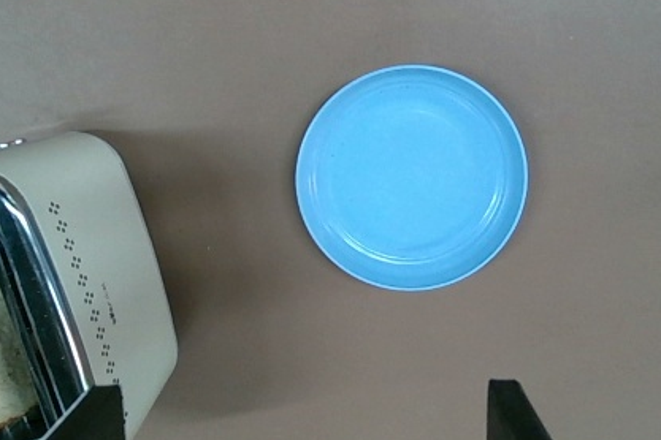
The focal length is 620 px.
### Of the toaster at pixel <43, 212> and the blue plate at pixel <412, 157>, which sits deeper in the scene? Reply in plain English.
Seen from the camera, of the toaster at pixel <43, 212> and the blue plate at pixel <412, 157> the further one is the blue plate.

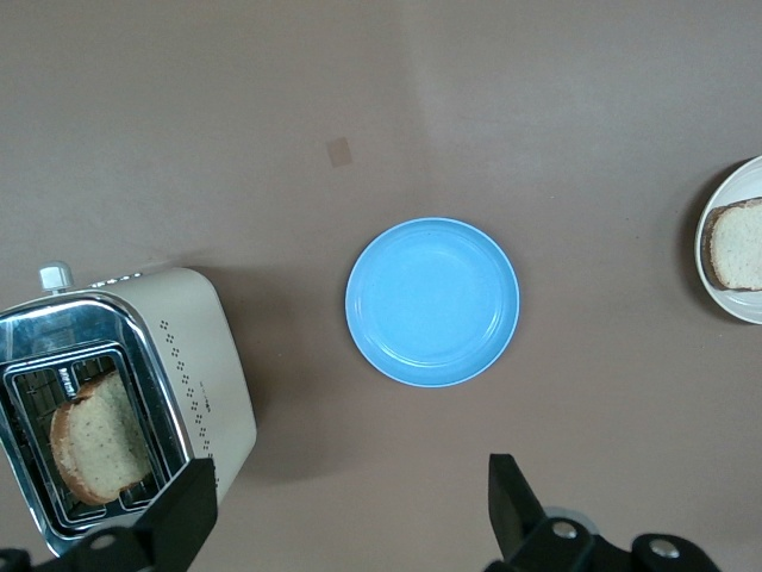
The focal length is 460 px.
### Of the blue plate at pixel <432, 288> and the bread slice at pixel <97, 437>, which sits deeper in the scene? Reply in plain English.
Seen from the camera, of the blue plate at pixel <432, 288> and the bread slice at pixel <97, 437> the further one is the blue plate.

